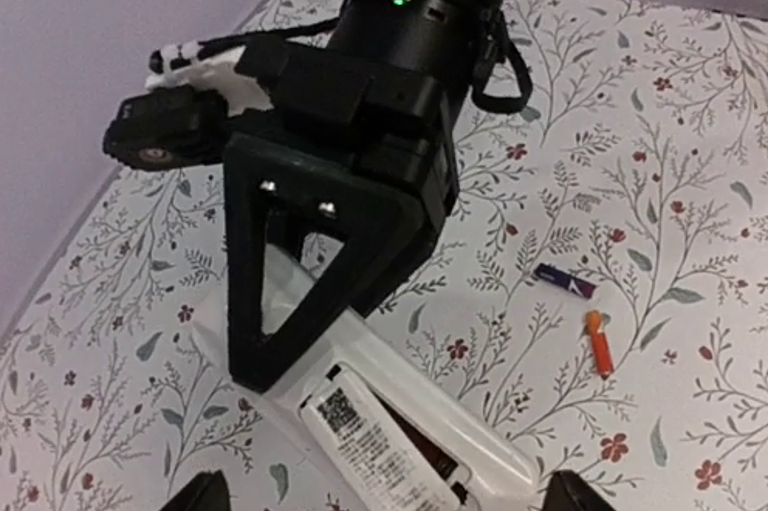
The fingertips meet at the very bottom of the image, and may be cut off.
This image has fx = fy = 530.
Robot self-check: advance 27 cm in gripper direction; still short of the orange-red battery at pixel x=600, y=344?
a) Yes
b) No
=> b) No
Are you pointing at the remote control at pixel x=404, y=465 closely enough that the miss is under 2.4 cm?
a) No
b) Yes
=> a) No
Robot, how far are your fingertips from the black battery at pixel x=564, y=279?
a) 28.3 cm
b) 19.2 cm
c) 13.1 cm
=> a) 28.3 cm
If we only count the gripper's forward direction, how far is the remote control at pixel x=404, y=465 from the fingertips?
a) 18.9 cm
b) 4.5 cm
c) 7.2 cm
d) 11.7 cm
=> b) 4.5 cm
